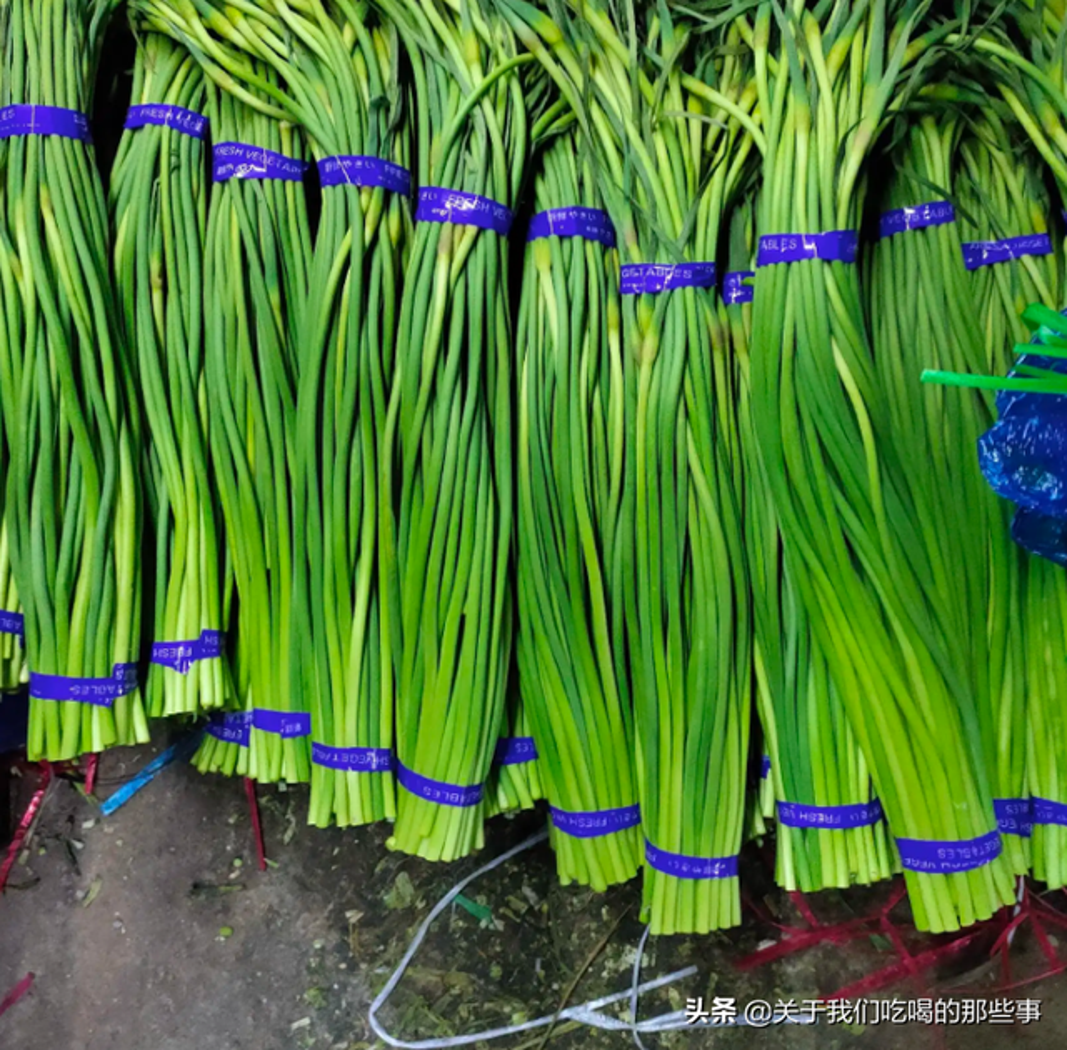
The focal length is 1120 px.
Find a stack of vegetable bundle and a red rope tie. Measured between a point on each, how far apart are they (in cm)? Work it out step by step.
Stack of vegetable bundle: pixel (947, 452), depth ≈ 71.4 cm
Red rope tie: pixel (255, 822), depth ≈ 86.8 cm
Difference in the image plane ≈ 55.1 cm
Depth difference = 86.8 − 71.4 = 15.4 cm
Total distance = √(difference in the image plane² + depth difference²) = √(55.1² + 15.4²) = 57.2 cm
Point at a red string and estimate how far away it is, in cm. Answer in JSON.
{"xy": [817, 929], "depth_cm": 86.3}
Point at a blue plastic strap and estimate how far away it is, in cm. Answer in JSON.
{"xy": [949, 854], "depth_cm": 67.3}
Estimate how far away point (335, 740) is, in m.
0.72
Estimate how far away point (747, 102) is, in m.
0.72
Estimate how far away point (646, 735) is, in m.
0.71
